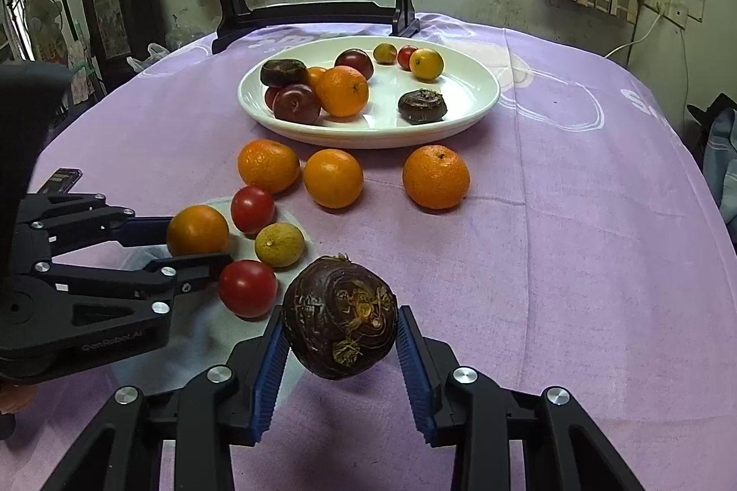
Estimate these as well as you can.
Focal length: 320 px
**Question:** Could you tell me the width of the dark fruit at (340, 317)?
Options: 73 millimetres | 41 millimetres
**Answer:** 41 millimetres

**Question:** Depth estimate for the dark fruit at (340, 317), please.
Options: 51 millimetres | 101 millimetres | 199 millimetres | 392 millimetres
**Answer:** 101 millimetres

